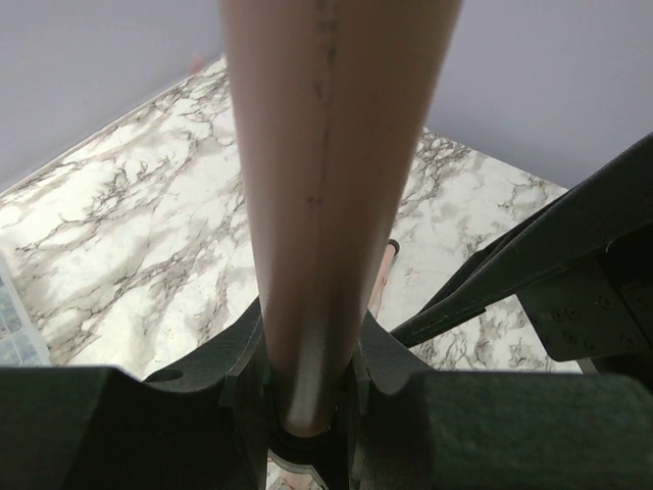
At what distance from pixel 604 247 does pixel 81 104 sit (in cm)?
59.6

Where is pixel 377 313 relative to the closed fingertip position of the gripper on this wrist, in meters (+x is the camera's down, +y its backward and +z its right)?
(0.046, -0.258, 0.055)

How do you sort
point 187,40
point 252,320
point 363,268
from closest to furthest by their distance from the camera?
point 363,268
point 252,320
point 187,40

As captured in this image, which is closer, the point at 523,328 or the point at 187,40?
the point at 523,328

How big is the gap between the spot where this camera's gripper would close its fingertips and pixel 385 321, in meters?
0.270

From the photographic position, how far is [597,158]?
52.6cm

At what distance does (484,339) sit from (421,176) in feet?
0.775

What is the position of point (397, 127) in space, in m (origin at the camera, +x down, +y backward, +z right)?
(-0.013, -0.043, 0.007)

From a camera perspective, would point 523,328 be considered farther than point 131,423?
Yes

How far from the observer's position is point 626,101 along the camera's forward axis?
46.7cm

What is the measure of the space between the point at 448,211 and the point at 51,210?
0.473 meters

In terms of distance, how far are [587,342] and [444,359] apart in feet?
0.775

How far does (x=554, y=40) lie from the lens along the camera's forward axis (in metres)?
0.464

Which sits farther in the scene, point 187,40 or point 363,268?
point 187,40

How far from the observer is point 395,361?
0.266 ft

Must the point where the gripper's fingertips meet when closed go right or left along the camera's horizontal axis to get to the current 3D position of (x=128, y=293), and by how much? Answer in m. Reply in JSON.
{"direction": "left", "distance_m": 0.197}

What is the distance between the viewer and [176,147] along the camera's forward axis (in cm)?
53.5

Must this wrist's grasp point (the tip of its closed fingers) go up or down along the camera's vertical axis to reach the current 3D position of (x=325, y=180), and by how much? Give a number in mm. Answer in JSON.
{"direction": "up", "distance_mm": 27}

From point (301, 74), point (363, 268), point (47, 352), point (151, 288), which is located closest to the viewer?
point (301, 74)

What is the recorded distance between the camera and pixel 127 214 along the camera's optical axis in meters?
0.461

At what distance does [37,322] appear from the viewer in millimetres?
376

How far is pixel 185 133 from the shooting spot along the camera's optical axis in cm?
55.4

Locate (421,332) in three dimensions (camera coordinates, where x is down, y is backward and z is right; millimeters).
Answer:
(31, -153, 35)

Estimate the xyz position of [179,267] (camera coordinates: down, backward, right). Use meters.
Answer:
(0.019, -0.424, -0.160)

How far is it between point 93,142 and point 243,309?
333mm

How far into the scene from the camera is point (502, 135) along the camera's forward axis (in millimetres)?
574

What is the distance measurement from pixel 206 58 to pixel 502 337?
614 millimetres
